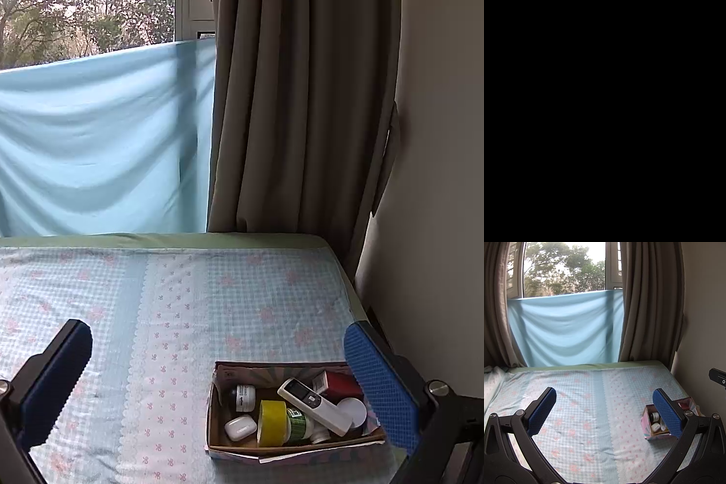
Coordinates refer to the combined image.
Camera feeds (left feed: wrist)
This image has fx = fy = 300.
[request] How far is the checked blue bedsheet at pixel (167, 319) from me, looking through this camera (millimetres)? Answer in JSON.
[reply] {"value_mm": 685}
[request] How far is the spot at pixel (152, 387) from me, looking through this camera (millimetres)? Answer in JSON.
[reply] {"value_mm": 544}
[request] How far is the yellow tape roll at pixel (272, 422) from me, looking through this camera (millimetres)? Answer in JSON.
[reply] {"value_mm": 438}
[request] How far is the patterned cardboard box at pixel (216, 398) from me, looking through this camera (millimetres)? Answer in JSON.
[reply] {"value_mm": 482}
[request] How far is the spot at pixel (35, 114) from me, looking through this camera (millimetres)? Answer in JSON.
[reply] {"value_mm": 869}
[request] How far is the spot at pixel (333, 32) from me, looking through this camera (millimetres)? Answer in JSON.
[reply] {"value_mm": 649}
